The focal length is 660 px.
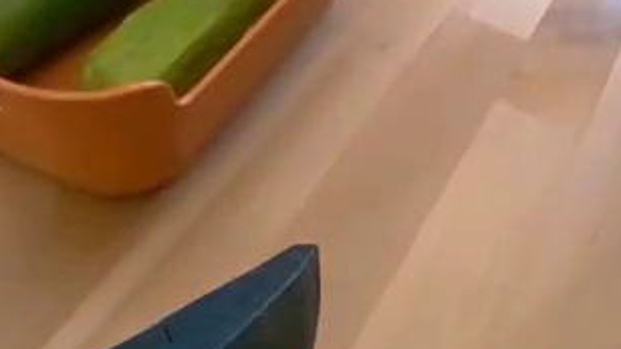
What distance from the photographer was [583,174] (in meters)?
0.293

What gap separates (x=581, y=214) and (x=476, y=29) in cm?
12.4

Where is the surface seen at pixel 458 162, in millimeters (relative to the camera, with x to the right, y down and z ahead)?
(69, -6, 297)

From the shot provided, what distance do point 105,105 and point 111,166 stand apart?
0.139ft

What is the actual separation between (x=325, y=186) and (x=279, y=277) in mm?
195

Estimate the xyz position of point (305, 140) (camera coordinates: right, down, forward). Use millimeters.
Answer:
(-1, -16, 303)

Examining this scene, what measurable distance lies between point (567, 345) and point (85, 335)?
0.592ft

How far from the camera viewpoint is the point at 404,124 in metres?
0.309

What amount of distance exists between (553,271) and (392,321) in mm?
73

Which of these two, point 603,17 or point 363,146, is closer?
point 363,146

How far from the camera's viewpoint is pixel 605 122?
1.024 ft

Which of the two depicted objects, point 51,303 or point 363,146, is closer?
point 51,303

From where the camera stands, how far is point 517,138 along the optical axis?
0.305 m

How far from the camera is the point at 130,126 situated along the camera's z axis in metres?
0.232

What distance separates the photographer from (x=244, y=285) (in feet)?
0.295

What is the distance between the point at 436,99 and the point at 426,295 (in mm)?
105

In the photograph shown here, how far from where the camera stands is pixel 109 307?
0.257 metres

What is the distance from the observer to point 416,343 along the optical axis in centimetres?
24.7

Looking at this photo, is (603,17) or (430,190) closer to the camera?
(430,190)

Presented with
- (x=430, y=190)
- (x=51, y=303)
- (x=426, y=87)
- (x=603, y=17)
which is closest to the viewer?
(x=51, y=303)

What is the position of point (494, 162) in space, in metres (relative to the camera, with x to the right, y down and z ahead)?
(0.087, -0.006, 0.297)

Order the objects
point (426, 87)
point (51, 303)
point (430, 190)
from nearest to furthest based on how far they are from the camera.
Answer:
1. point (51, 303)
2. point (430, 190)
3. point (426, 87)

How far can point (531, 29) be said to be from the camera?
35.0cm
